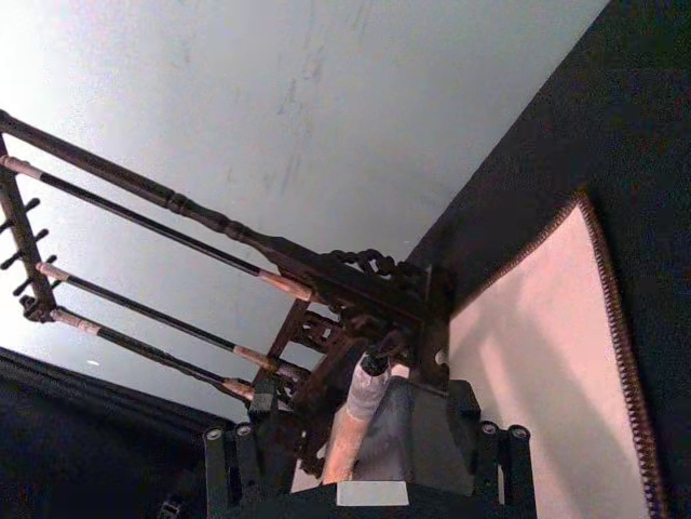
Compute the norm of the vector from the surface at [456, 207] to the surface at [523, 102]. Roughly is fine. Use a full sentence. The surface at [523, 102] lies at a distance from the surface at [456, 207] of about 107 millimetres.
Compute the norm of the vector from the surface at [675, 284] to the surface at [434, 393]. Roughly is fine. Use a full sentence. The surface at [434, 393] lies at a distance from the surface at [675, 284] of about 115 millimetres.
Compute the norm of the vector from the surface at [327, 283] to the surface at [662, 261]. Roughly is fine. Use a full sentence. The surface at [662, 261] lies at a distance from the surface at [327, 283] of about 182 millimetres.
Farther one, the surface at [434, 393] or the surface at [327, 283]? Use a full sentence. Looking at the surface at [434, 393] and the surface at [327, 283], the one further back is the surface at [327, 283].
What's the camera depth reading for the surface at [328, 182]? Roughly is fine. Use a full sentence. The surface at [328, 182] lies at roughly 444 millimetres from the camera.
